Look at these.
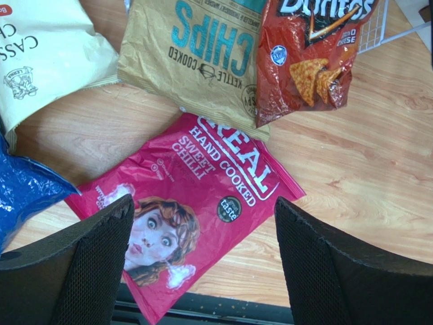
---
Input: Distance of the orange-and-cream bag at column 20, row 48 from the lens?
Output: 26 cm
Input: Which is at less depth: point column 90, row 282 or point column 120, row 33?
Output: point column 90, row 282
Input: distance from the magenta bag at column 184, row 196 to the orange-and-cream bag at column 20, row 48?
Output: 22 cm
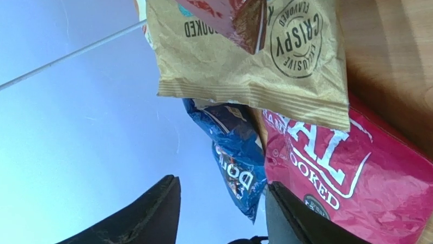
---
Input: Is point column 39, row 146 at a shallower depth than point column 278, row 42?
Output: nope
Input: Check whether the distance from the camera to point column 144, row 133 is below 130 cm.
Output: yep
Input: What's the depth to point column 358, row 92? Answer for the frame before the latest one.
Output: 45 cm
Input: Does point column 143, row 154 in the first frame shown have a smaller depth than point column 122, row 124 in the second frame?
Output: yep
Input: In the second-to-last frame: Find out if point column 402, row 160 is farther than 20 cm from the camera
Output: yep
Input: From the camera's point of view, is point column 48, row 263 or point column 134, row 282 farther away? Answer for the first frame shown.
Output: point column 134, row 282
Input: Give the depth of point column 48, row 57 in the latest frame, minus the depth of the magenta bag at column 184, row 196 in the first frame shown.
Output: 29 cm
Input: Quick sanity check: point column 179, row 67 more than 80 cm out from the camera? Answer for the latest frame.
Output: nope
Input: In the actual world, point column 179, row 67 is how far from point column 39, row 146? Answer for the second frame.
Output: 46 cm
